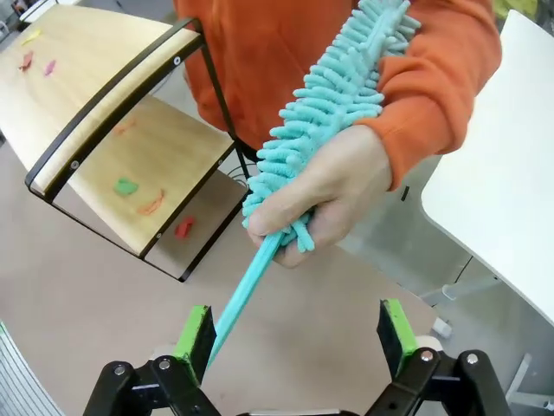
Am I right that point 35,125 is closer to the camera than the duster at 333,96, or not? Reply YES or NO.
NO

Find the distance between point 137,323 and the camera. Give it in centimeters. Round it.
about 53 centimeters

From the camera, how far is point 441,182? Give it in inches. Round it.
about 20 inches

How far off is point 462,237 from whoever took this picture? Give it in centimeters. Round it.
about 47 centimeters

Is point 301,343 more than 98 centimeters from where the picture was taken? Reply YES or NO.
NO

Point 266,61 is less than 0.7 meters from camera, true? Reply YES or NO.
YES

